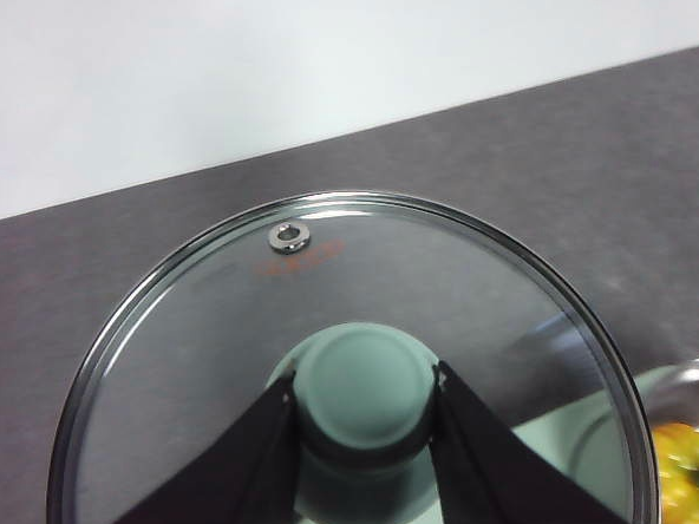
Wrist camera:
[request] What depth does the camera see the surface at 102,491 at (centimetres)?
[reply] Approximately 15 cm.
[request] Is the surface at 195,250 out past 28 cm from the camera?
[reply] No.
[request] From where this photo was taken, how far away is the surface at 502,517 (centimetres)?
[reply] About 7 cm from the camera.
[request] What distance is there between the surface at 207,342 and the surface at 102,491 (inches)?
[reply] Around 2 in, point to point.
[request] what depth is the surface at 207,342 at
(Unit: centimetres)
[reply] About 17 cm from the camera.
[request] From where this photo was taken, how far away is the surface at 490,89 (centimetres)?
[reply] 66 cm or so.
